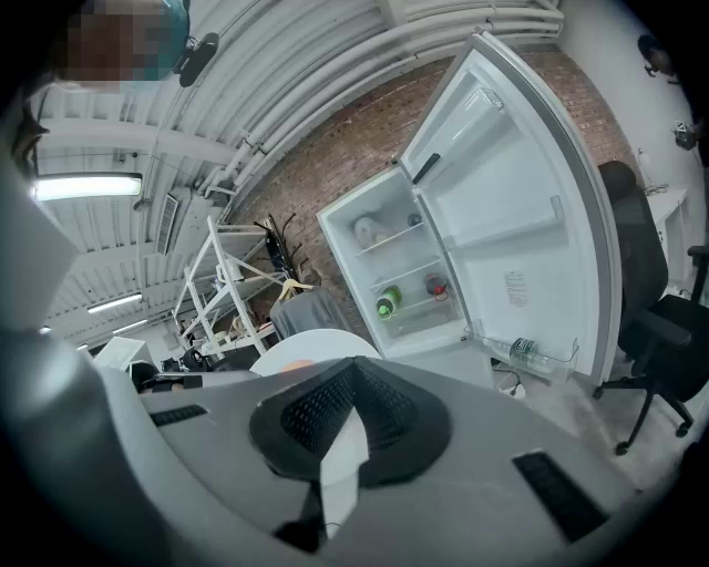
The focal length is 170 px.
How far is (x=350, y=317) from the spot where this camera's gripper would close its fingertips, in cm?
143.2

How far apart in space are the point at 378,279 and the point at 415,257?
288 mm

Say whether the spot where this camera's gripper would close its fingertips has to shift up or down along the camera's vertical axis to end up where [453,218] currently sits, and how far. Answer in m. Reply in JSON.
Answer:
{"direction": "up", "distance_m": 0.239}

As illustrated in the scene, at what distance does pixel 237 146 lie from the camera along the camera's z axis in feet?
4.11

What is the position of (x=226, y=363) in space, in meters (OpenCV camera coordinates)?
(-1.131, 0.748, 1.181)

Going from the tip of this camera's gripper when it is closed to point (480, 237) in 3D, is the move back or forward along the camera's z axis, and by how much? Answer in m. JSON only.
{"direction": "forward", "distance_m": 0.285}

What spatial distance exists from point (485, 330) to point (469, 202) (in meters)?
0.44

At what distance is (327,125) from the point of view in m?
1.18

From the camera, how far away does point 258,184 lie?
157.9 cm

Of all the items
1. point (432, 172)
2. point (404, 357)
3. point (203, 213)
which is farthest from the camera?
point (203, 213)

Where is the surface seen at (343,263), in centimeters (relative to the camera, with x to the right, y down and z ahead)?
(-4.9, -7.8, 79.3)

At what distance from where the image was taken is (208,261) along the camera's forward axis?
1354 millimetres

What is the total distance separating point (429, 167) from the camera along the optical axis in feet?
1.20

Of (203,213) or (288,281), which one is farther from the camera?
(203,213)

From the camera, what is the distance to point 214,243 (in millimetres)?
1035

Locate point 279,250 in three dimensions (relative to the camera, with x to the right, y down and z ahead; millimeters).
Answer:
(-503, -193, 1067)

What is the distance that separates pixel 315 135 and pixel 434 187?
4.697 ft

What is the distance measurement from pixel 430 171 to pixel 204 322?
89.77 inches

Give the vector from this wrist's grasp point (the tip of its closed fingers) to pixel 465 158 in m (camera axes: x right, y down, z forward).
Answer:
(0.276, -0.344, 0.202)

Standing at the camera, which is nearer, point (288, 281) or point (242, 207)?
point (288, 281)

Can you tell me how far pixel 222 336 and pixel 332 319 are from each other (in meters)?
1.58

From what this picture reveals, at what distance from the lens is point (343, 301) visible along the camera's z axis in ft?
4.90

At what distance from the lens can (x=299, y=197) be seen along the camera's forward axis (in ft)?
4.69

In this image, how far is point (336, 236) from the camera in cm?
81.4

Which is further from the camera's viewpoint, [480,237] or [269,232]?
[269,232]

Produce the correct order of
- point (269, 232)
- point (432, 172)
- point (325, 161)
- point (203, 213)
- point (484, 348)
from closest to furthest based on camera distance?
point (432, 172) < point (484, 348) < point (269, 232) < point (325, 161) < point (203, 213)

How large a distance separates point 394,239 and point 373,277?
294 mm
